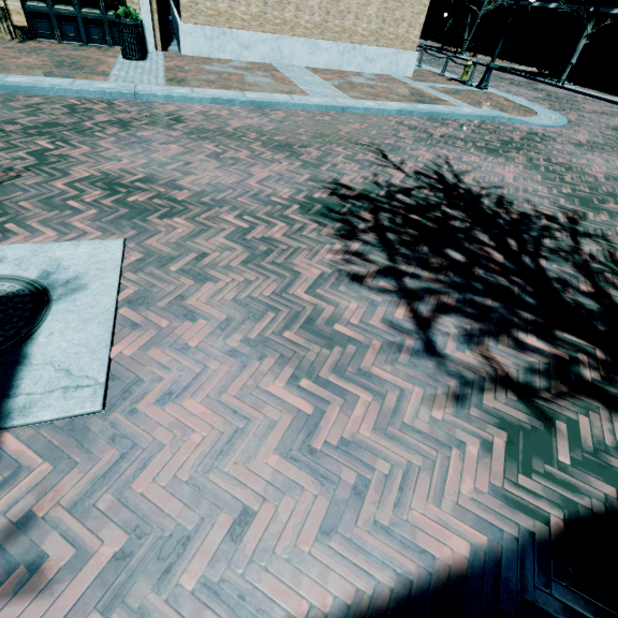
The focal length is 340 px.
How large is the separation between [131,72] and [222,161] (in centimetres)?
582

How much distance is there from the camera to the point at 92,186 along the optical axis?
4306 millimetres

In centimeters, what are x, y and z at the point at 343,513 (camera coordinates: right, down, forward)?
(19, 116, 201)

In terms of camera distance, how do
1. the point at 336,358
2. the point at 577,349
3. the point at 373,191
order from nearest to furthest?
the point at 336,358
the point at 577,349
the point at 373,191

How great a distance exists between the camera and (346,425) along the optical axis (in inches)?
94.8

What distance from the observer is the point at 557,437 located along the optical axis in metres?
2.60

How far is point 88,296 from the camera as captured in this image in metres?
2.90

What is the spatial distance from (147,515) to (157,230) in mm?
2913

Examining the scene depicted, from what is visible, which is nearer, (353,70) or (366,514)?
(366,514)

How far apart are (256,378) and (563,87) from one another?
82.7 feet

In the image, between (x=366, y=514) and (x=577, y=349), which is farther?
(x=577, y=349)

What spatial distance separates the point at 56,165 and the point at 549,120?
14059mm

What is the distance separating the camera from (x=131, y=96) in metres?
7.24

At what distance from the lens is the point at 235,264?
3.53 metres

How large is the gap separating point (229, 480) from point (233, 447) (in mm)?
191

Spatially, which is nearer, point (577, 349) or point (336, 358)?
point (336, 358)

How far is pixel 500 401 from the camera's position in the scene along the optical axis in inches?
108

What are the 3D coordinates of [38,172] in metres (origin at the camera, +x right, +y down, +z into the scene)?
(-3.61, -1.82, 4.37)

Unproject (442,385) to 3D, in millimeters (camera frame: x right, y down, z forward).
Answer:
(1051, 603, 2785)

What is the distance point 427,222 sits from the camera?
4847 mm

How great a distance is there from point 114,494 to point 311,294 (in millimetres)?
2173

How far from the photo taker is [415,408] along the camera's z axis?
259cm

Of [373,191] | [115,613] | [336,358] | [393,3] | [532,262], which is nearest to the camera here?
[115,613]
